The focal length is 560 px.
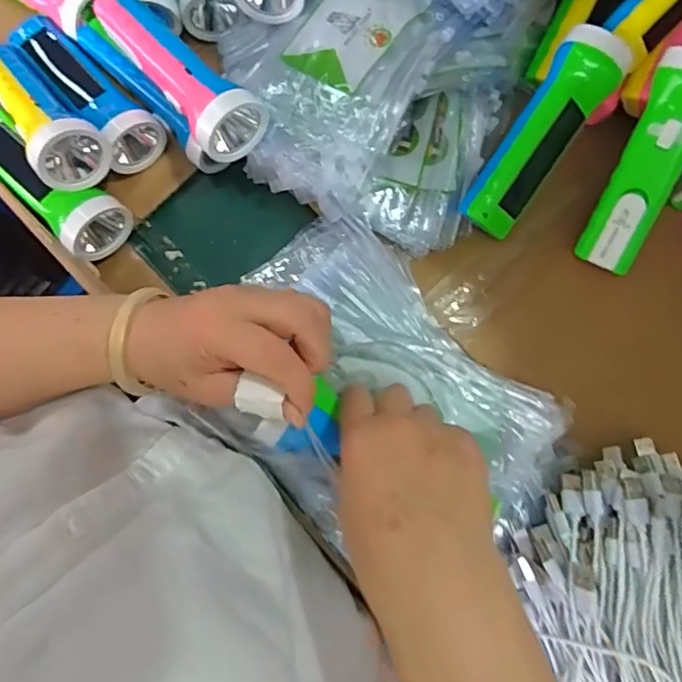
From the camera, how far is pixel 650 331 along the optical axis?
0.437m

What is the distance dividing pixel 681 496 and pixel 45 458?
1.230 feet

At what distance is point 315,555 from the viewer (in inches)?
15.35

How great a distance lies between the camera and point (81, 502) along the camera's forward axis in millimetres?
275

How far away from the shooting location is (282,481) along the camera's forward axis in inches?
16.28

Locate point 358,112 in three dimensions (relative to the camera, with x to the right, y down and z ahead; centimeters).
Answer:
(1.3, -16.9, 39.2)

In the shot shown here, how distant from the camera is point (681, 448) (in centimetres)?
41.5

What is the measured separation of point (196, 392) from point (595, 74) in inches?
13.87

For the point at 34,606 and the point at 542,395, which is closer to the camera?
the point at 34,606

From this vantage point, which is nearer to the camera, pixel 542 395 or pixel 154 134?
pixel 542 395

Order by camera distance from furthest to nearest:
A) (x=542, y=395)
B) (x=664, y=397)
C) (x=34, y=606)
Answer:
(x=664, y=397) > (x=542, y=395) > (x=34, y=606)

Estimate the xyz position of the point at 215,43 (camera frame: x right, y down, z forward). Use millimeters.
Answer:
(-112, -269, 478)

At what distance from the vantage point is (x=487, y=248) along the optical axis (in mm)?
444

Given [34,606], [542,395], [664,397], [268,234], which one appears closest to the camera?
[34,606]

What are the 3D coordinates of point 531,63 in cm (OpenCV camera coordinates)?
(15.7, -22.9, 42.8)

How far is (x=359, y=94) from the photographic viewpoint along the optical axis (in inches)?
15.43

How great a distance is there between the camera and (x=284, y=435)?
0.350 metres

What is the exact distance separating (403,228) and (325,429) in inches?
6.79

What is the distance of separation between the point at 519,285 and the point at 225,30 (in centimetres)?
33.8

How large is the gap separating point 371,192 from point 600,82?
0.187 m

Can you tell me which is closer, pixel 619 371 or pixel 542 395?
pixel 542 395

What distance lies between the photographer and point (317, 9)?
41.9 centimetres

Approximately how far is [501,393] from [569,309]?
0.112 meters
